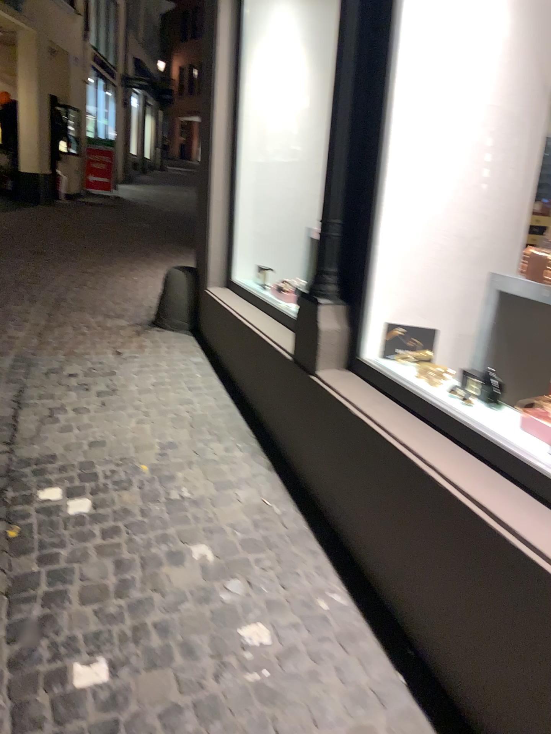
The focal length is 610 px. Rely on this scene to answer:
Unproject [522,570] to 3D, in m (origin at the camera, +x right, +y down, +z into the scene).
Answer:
(0.56, 0.48, 1.38)

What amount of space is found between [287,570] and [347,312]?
1.03 meters

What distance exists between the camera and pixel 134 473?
2.64 metres

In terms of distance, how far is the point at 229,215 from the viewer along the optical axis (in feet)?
13.9

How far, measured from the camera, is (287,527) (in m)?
2.34

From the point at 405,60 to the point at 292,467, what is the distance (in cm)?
171

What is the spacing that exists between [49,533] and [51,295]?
3.06 metres

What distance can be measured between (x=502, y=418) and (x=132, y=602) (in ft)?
4.30

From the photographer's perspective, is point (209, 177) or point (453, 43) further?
point (209, 177)

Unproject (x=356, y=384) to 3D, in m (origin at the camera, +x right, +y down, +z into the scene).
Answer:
(0.32, 0.10, 2.42)

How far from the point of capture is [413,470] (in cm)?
181

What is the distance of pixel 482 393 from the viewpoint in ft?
8.50

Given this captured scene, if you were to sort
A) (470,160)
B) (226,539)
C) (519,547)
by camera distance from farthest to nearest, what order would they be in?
1. (470,160)
2. (226,539)
3. (519,547)

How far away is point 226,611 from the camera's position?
6.20 ft

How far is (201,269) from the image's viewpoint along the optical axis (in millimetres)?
4430

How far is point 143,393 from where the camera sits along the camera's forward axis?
11.5 feet

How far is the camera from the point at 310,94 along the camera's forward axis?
13.6 ft

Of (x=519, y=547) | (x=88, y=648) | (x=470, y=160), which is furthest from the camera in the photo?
(x=470, y=160)

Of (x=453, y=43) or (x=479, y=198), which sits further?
(x=479, y=198)

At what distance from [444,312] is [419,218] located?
0.42 meters

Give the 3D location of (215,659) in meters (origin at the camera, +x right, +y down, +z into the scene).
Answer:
(-0.17, 0.84, 1.70)

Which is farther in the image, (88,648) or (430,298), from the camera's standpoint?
(430,298)

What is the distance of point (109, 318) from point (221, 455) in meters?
2.11
